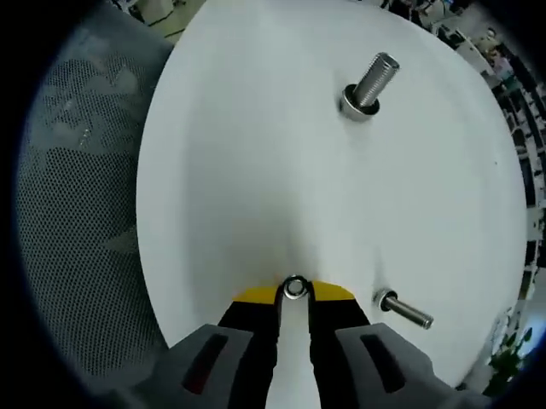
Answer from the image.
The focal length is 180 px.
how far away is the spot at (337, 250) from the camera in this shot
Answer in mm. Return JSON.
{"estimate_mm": 128}
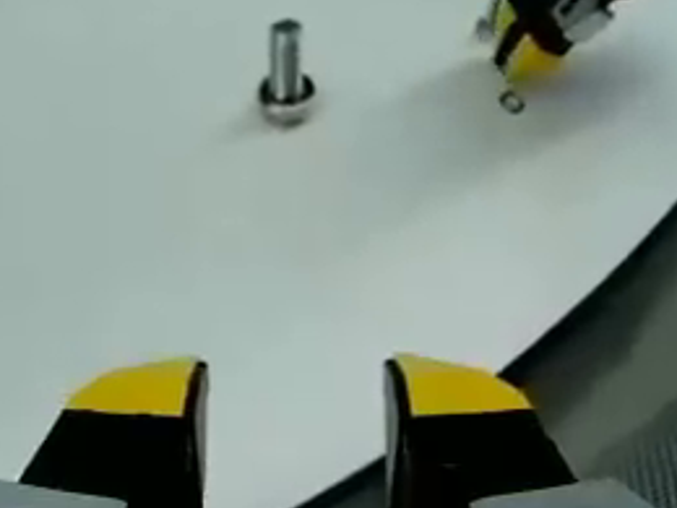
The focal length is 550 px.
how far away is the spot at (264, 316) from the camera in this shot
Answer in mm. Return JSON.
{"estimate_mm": 280}
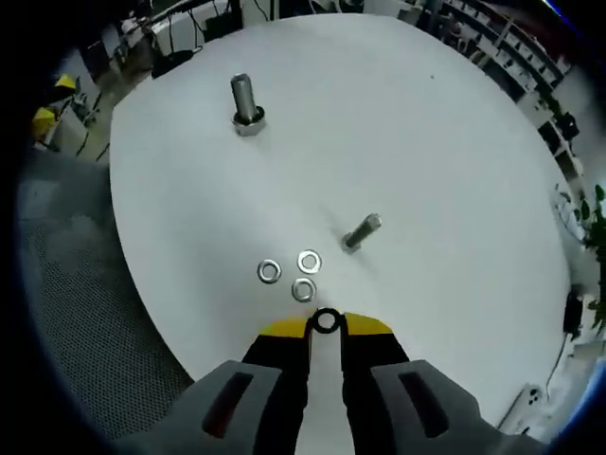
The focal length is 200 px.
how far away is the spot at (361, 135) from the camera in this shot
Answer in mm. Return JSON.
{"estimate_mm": 205}
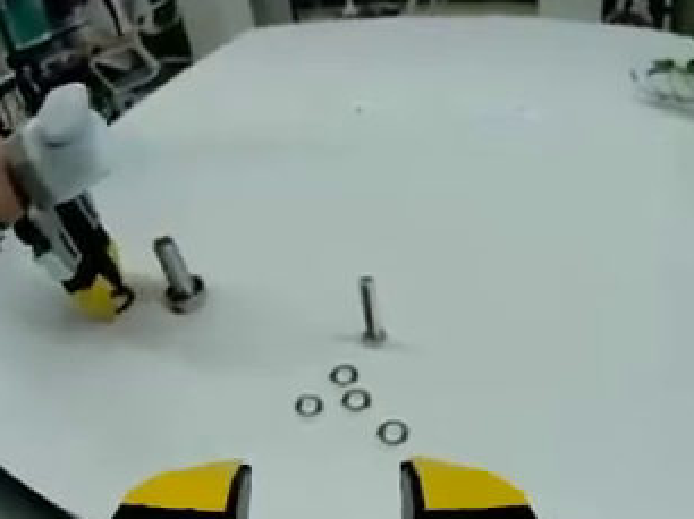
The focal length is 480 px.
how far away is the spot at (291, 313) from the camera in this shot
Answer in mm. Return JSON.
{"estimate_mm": 377}
